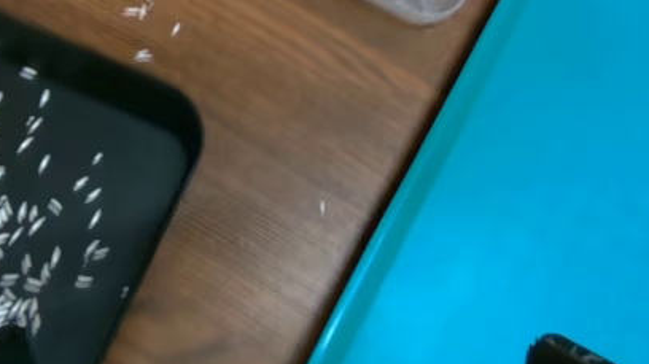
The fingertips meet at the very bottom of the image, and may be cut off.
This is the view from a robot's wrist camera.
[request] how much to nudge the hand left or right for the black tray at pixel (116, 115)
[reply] left 0.079 m
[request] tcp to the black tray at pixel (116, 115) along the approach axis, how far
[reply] 0.163 m
